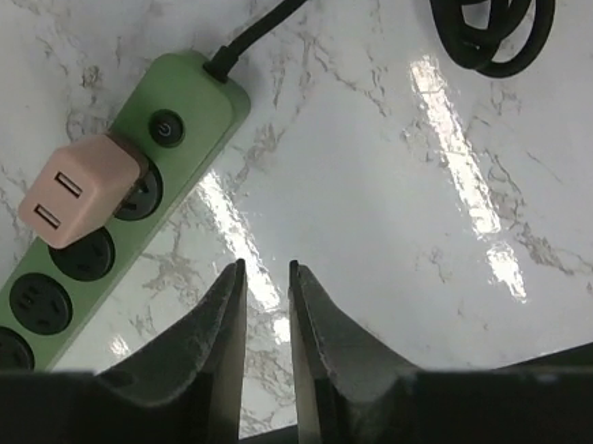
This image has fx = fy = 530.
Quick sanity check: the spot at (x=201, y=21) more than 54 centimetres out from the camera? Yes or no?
no
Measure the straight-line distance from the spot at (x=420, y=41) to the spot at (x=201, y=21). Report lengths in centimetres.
About 10.4 centimetres apart.
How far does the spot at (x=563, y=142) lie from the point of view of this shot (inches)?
It's roughly 9.8 inches from the lens.
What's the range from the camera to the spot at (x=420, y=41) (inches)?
The depth is 9.5 inches.
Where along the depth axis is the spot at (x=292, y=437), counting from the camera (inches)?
I'd say 12.9 inches.
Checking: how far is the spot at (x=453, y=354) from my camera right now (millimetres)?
Maybe 291 millimetres.
